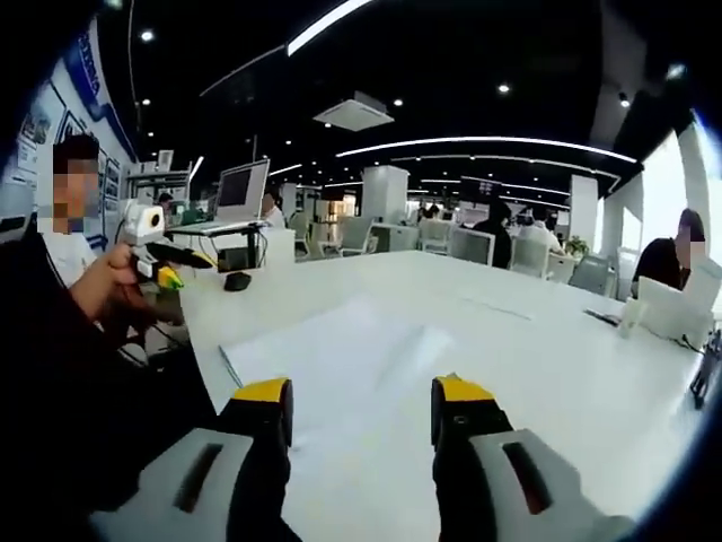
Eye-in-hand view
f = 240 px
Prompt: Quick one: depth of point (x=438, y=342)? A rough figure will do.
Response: 35 cm

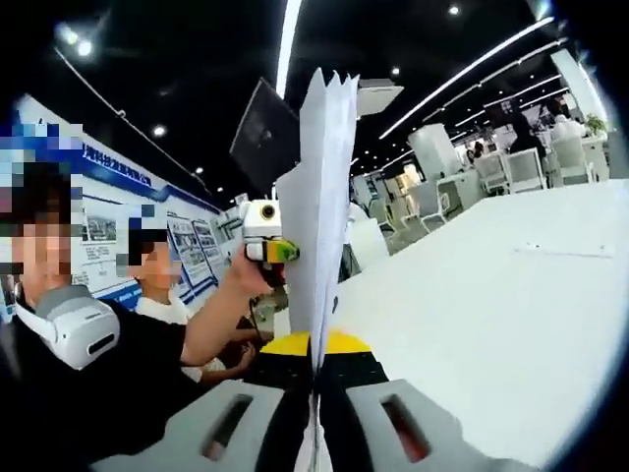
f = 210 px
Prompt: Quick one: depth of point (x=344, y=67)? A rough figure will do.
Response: 219 cm

